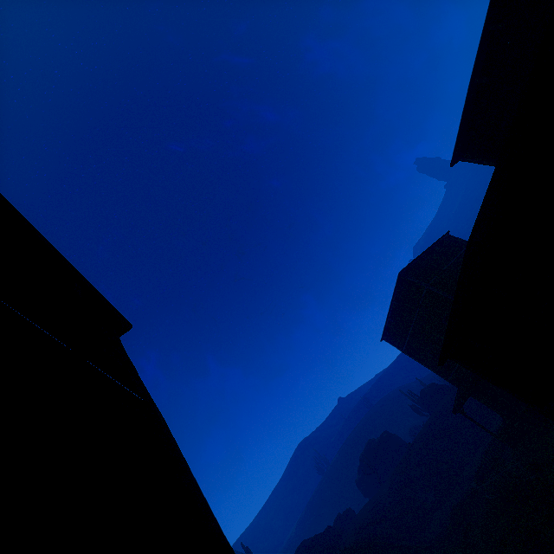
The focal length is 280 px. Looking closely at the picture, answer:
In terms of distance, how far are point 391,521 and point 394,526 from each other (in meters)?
0.92

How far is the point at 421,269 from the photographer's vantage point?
71.5 ft

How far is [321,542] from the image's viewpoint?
34.3 meters

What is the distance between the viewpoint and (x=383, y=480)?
43.0 meters

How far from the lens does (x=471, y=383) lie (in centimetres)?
1873

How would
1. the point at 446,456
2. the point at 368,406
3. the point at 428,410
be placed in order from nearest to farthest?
the point at 446,456
the point at 428,410
the point at 368,406

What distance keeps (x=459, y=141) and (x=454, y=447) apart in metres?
36.0

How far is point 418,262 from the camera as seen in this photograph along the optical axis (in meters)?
22.5

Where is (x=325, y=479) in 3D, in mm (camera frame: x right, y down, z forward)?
(12183, 50564, 69000)

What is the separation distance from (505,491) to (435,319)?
33.9ft

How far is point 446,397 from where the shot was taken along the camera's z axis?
40.0 m

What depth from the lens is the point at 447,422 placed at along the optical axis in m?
36.3

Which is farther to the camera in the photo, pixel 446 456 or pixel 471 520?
pixel 446 456

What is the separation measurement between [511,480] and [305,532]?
7130 cm

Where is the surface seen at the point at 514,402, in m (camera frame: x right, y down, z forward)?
(16.41, 8.70, 19.12)

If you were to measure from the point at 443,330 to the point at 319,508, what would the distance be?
6817 centimetres

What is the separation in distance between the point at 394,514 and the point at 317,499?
4634cm

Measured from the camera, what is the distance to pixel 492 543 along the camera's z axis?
14031 millimetres

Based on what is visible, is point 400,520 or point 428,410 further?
point 428,410

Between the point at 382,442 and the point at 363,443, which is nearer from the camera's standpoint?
the point at 382,442

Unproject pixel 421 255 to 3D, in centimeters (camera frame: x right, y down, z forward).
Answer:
(1190, -175, 2288)

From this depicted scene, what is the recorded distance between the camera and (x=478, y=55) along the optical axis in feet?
31.6

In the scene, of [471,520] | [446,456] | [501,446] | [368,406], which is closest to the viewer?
[471,520]
